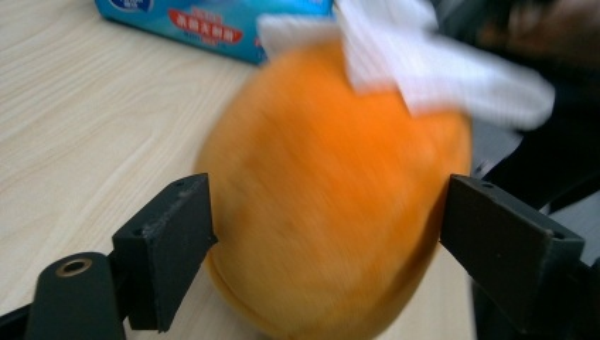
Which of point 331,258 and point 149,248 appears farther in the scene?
point 331,258

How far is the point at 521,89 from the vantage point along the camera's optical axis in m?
0.124

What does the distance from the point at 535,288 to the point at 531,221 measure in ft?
0.046

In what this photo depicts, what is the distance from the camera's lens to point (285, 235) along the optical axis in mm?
97

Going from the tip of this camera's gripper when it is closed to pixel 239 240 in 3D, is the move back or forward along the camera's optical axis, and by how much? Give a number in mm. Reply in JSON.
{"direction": "back", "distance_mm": 18}

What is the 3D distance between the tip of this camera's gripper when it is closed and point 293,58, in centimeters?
5.3

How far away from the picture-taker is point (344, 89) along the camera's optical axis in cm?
10.8

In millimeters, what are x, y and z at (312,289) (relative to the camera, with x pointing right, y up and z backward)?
(4, -39, -101)

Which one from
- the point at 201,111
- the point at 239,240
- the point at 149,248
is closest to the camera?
the point at 149,248

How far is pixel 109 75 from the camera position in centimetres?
22.6

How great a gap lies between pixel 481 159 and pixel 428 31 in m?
1.504

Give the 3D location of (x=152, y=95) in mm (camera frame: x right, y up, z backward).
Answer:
(-109, 55, -225)

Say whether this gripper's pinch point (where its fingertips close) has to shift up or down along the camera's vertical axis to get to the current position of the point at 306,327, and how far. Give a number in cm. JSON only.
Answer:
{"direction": "down", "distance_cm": 4.7}

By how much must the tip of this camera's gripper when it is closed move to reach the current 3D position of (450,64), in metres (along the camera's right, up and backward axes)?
(0.049, 0.048, -0.005)

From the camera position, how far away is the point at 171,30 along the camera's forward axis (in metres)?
0.261

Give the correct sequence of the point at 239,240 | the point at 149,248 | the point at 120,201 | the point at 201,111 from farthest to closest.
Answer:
the point at 201,111
the point at 120,201
the point at 239,240
the point at 149,248

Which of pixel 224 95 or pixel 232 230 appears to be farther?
pixel 224 95

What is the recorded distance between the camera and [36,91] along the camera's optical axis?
19.9cm

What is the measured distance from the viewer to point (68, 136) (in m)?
0.185

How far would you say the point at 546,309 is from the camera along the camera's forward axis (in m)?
0.066

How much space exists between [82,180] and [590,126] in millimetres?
421

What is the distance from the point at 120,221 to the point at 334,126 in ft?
0.423

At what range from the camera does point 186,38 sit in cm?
26.6

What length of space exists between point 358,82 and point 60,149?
177 millimetres

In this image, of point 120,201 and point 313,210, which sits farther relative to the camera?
point 120,201

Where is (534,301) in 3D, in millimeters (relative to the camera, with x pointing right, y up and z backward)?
(50, -28, -66)

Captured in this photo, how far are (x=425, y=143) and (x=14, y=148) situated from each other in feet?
0.701
